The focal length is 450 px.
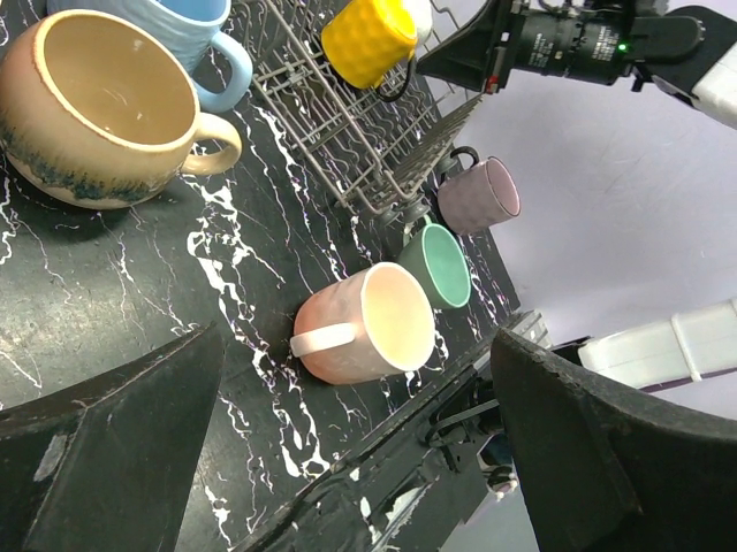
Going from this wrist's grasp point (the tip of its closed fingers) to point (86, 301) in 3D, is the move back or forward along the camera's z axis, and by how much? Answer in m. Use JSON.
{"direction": "forward", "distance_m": 0.126}

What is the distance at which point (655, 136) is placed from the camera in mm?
619

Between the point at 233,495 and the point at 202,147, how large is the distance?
270mm

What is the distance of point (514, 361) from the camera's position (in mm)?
125

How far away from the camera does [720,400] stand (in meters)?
0.631

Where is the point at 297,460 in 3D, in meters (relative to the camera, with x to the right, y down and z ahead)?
(-0.048, 0.141, 0.348)

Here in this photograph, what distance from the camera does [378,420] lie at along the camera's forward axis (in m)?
0.426

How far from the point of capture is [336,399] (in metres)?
0.396

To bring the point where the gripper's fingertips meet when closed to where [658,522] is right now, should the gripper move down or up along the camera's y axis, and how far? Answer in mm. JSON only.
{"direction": "down", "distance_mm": 17}

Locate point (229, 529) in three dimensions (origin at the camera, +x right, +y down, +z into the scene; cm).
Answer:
(-8.6, 16.5, 29.5)

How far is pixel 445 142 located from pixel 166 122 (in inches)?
12.74

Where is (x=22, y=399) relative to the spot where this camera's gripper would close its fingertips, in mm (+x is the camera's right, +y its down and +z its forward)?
(-178, 45, 88)

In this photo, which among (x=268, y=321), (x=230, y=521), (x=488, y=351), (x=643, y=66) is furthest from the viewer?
(x=488, y=351)

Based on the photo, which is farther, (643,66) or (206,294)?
(643,66)

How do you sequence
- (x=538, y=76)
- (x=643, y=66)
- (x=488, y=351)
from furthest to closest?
(x=538, y=76) > (x=488, y=351) > (x=643, y=66)

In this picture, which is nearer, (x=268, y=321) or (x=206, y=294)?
(x=206, y=294)

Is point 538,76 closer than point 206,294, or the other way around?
point 206,294

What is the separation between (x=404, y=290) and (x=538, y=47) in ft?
0.900

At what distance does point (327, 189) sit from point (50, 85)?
0.953 ft

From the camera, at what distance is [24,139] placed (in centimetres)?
22.5

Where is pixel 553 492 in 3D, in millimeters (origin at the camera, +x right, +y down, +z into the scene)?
(43, 47, 99)

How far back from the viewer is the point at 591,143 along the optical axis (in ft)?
2.184

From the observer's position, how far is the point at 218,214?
36.6cm

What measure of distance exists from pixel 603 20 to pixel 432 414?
41.9 centimetres

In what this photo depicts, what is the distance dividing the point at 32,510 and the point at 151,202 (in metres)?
0.295

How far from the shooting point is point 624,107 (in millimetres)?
633

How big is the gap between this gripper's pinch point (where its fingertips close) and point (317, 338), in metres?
0.157
